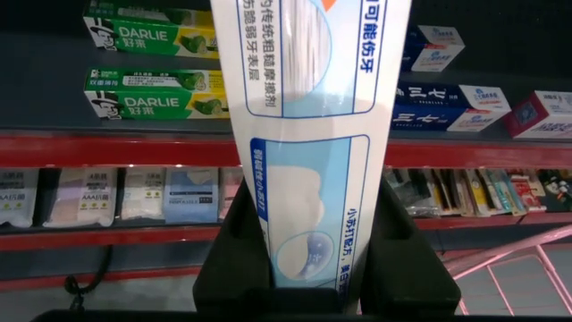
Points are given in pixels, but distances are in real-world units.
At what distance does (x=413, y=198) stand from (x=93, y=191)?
813 mm

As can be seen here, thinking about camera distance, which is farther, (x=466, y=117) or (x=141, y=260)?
(x=141, y=260)

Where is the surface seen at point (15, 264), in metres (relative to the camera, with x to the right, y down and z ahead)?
(-0.858, 0.310, 0.939)

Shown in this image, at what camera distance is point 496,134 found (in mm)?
437

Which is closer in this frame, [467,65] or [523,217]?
[467,65]

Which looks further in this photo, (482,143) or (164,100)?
(482,143)

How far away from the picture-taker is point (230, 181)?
0.720 meters

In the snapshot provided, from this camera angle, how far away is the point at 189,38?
0.369m

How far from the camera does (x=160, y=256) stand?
1020mm

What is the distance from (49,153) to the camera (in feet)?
1.039

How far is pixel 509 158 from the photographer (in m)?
0.449

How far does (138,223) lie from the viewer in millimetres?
680

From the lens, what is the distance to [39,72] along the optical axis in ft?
1.106

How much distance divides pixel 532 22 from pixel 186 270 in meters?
1.166

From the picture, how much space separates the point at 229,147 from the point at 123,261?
875 millimetres

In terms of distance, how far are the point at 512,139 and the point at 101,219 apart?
2.625 feet

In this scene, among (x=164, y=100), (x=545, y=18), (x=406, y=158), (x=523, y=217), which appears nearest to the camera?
(x=164, y=100)

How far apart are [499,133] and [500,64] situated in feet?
0.566

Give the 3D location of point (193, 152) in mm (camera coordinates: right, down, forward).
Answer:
(-107, -16, 345)

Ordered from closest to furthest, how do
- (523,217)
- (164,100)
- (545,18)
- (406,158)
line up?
(164,100) → (406,158) → (545,18) → (523,217)

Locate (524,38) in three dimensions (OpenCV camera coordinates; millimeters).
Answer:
(475, -254, 570)

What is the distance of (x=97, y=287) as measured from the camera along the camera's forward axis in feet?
3.313

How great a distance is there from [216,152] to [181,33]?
157mm
